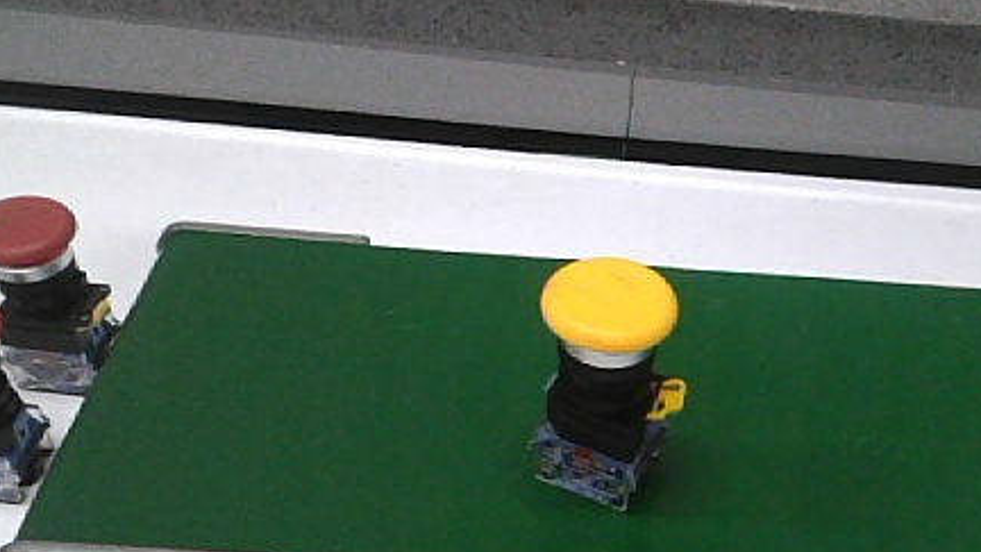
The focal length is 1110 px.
Query: At what distance from the camera does the yellow button at x=607, y=305 appear? In inches, please. Leave out the unit.
Result: 12.1
Query: Judging by the image, how wide do you think the yellow button at x=607, y=305 is? In inches, please. Leave out the unit.
Result: 1.5
Query: Tell me the distance from the viewpoint to the red button at x=21, y=232. In inches, please. Leave out the unit.
Result: 16.1
